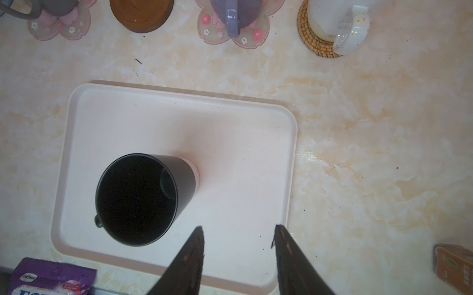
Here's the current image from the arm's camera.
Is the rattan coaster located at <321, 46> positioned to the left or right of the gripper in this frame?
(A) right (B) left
A
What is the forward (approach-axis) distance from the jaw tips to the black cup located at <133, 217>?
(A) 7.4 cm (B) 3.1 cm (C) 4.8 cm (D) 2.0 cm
A
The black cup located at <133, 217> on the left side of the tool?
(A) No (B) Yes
B
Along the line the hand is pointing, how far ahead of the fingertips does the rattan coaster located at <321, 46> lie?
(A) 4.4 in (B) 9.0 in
B
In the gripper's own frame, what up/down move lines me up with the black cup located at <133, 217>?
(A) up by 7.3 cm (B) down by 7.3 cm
B
